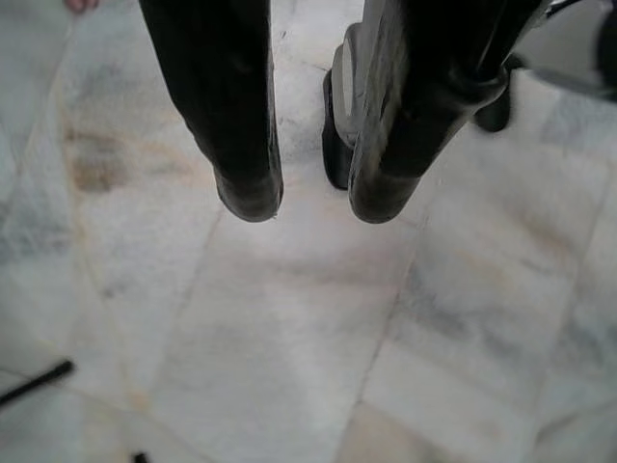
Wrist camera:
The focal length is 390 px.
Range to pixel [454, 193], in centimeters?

63.2 cm.

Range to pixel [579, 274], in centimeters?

64.0 cm.

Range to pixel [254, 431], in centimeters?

61.7 cm.

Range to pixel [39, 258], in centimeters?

63.0 cm.

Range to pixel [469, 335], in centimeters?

63.2 cm.

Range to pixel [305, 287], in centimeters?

62.1 cm.

